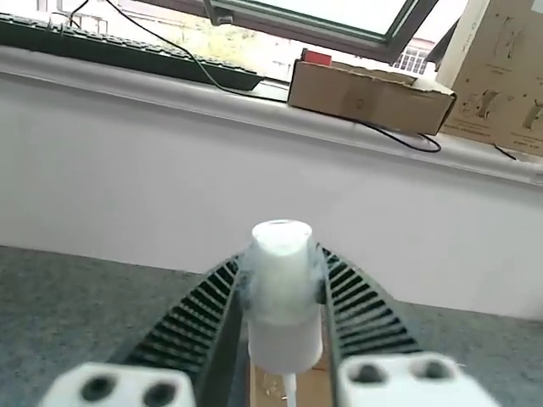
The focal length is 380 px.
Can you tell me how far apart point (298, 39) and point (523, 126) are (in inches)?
15.65

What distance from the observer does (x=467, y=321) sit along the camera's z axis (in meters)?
0.593

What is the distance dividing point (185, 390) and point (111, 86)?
0.420 metres

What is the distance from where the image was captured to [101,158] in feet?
1.574

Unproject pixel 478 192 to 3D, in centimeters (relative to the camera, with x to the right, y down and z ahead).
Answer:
(29.0, -1.5, 53.6)

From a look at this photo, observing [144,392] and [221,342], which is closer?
[144,392]

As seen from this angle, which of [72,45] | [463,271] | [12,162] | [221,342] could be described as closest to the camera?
[221,342]

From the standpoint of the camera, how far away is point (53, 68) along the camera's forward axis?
1.357 ft

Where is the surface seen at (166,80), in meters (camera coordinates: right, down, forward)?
(-0.115, -0.135, 0.423)

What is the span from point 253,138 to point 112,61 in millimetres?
179

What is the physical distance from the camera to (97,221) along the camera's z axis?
51.3 centimetres

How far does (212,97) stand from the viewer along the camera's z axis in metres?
0.427

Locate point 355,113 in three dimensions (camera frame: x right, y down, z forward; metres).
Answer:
(0.097, -0.102, 0.436)

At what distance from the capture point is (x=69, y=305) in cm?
45.0

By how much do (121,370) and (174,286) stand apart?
458mm

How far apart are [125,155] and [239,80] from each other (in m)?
0.171

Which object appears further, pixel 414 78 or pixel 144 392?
pixel 414 78

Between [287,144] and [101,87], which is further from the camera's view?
[287,144]

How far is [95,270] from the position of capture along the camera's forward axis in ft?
1.682

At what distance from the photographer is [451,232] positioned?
562 mm

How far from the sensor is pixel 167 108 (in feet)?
1.500

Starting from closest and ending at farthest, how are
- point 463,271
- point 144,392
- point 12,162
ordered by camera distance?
point 144,392 → point 12,162 → point 463,271

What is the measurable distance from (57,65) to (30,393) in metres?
0.328
